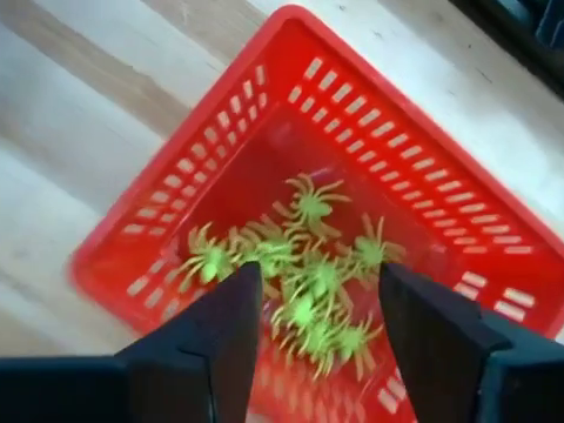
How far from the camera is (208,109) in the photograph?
11.9cm

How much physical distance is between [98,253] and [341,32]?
14.7 cm

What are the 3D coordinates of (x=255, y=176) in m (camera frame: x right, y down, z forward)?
(-0.012, -0.016, 0.176)

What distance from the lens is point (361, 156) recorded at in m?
0.174

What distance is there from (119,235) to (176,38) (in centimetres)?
9.9

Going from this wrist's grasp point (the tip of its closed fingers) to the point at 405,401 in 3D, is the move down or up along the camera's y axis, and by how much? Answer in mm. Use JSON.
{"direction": "down", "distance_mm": 65}

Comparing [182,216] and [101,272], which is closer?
[101,272]

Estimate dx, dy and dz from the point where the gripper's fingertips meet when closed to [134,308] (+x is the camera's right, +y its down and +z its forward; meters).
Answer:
(-0.059, 0.012, 0.012)

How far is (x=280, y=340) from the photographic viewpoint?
6.94 inches

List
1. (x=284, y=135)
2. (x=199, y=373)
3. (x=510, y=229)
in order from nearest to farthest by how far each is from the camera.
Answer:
(x=199, y=373) → (x=510, y=229) → (x=284, y=135)

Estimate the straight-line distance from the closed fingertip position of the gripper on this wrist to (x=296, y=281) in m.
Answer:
0.071

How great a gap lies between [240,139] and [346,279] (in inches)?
3.22

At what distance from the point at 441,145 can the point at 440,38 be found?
0.090 meters

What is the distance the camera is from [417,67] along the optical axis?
0.626 feet

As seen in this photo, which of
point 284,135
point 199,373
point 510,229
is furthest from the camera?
point 284,135

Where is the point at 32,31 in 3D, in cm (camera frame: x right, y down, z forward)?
(-10.6, -7.7, 16.3)

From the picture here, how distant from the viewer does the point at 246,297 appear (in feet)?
0.266

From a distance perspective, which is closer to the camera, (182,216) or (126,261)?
(126,261)

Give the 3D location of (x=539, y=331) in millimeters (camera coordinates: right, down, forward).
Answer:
(99, 47, 144)

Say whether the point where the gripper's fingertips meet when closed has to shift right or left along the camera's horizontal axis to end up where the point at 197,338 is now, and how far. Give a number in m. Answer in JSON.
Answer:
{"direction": "left", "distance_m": 0.027}

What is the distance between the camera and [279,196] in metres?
0.178

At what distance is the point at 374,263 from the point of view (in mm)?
183

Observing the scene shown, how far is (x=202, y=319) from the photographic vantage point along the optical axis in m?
0.071

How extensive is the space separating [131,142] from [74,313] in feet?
0.258

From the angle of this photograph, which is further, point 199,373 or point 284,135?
point 284,135

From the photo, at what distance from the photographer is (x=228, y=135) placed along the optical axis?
15.2 cm

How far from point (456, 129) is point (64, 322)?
0.208m
